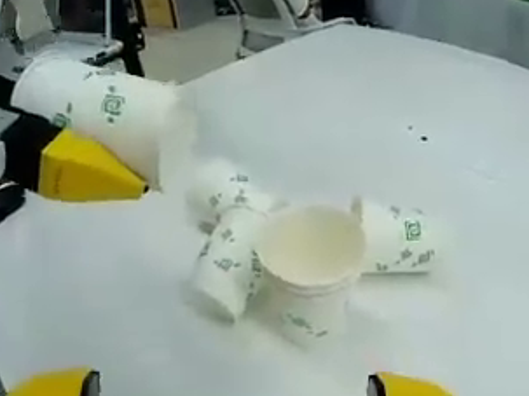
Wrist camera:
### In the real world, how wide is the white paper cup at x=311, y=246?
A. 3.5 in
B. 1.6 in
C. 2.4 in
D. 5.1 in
C

